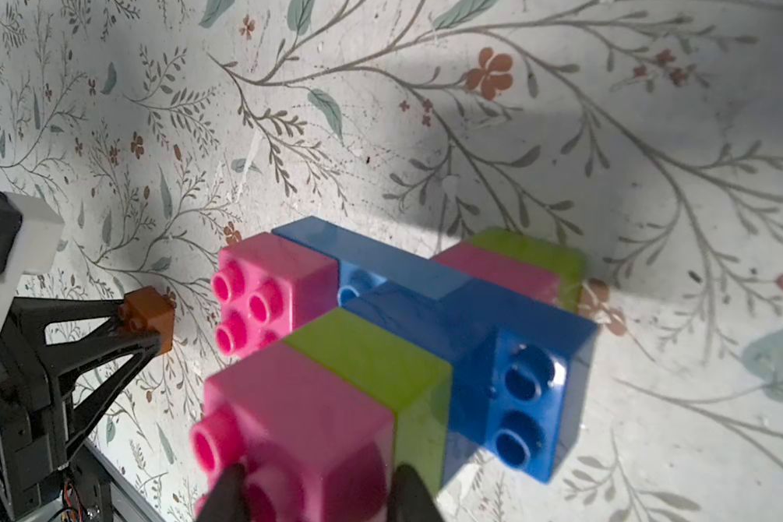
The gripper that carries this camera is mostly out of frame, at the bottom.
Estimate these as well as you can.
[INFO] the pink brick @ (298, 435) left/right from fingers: Left by 5mm.
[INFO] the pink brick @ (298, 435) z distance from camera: 87mm.
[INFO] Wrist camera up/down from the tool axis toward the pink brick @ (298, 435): Up.
